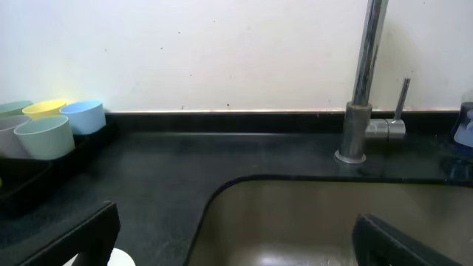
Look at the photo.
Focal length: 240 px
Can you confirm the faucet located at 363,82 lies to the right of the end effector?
Yes.
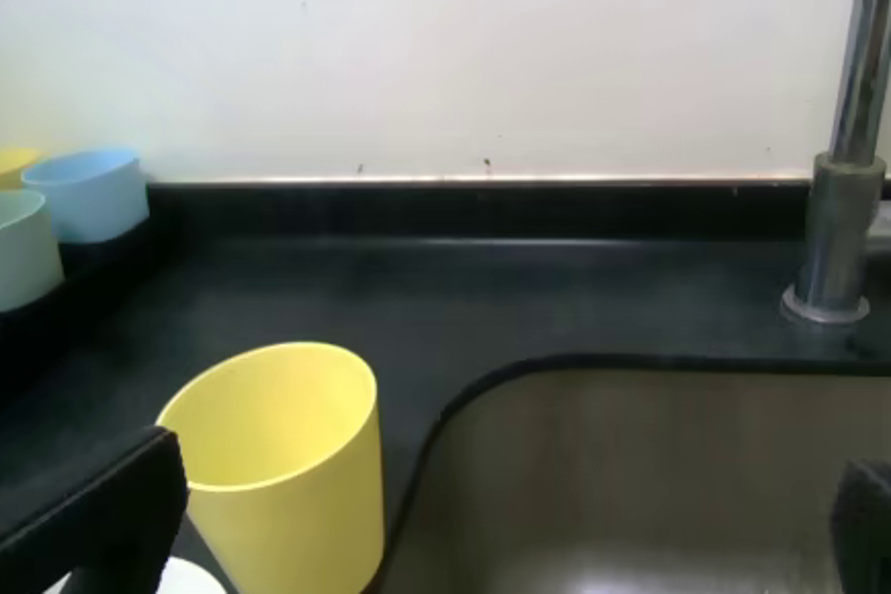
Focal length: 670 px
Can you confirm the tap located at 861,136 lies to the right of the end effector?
Yes.
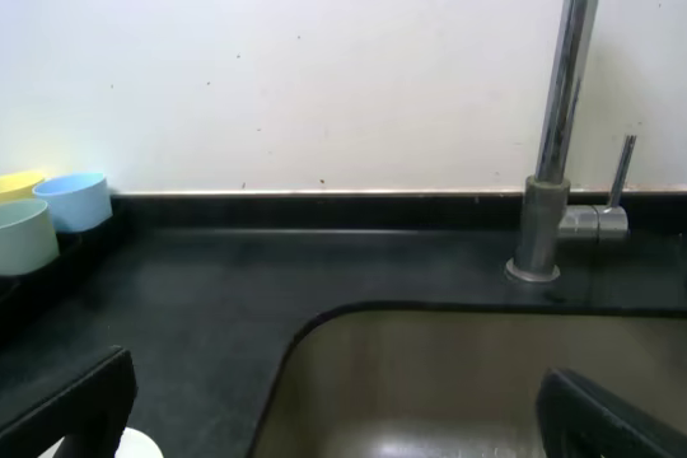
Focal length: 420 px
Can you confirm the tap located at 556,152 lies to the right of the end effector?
Yes.
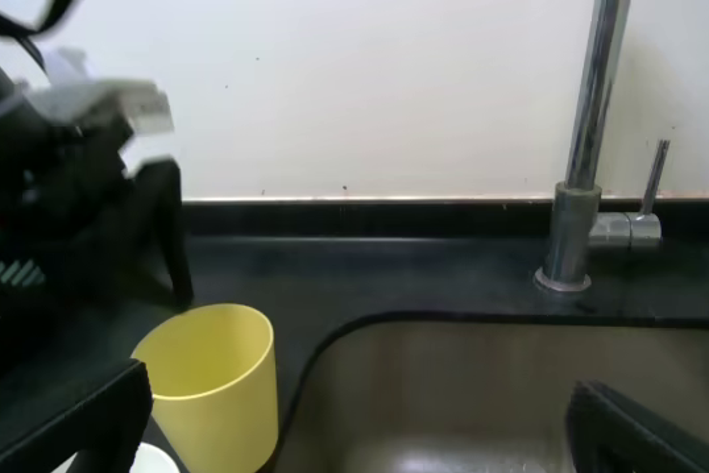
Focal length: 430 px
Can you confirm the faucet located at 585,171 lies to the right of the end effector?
Yes.
